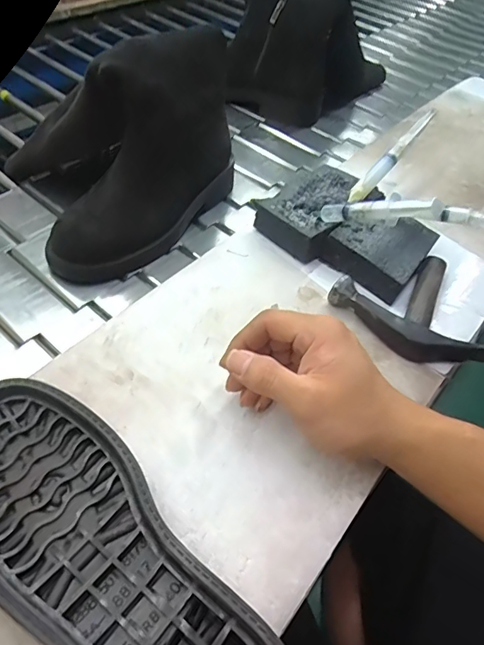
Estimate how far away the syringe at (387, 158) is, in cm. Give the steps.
Opposite edges: (434, 112), (348, 203)
Physical size ≈ 13.6 cm
Apparent size = √((434 - 348)² + (203 - 112)²) = 125 px
Focal length ≈ 470 px
Distance = focal length · physical size / apparent size = 470 · 13.6 / 125 = 51.1 cm
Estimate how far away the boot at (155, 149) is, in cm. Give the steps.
Opposite edges: (207, 27), (111, 281)
Physical size ≈ 29.5 cm
Apparent size = √((207 - 111)² + (281 - 27)²) = 272 px
Distance = focal length · physical size / apparent size = 470 · 29.5 / 272 = 51.0 cm
